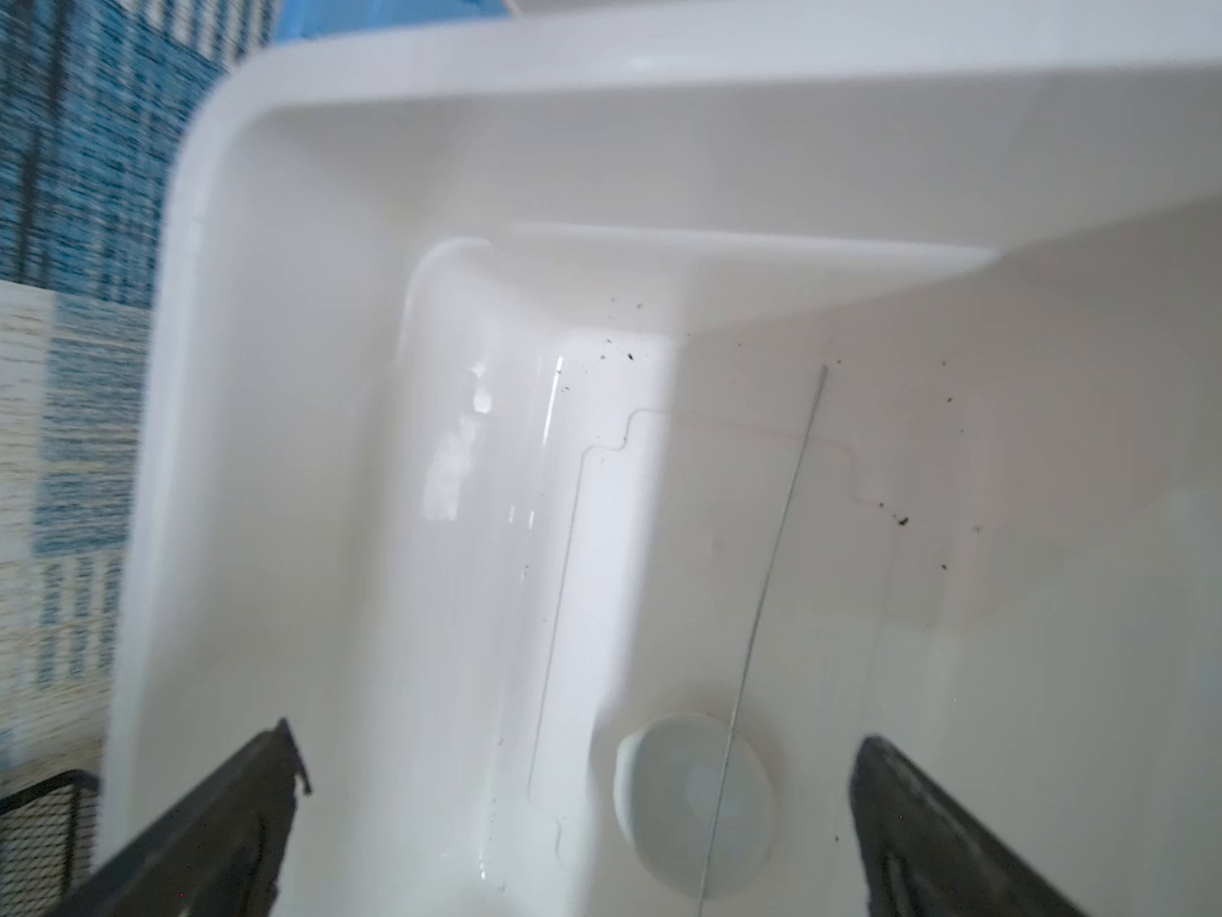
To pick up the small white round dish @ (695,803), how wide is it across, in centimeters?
Something like 6.3 centimeters.
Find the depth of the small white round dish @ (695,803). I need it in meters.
That's 0.240 meters.
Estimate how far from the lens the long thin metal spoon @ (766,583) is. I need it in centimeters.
That's 24.1 centimeters.
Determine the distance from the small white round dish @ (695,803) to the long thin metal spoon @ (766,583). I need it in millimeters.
About 92 millimeters.
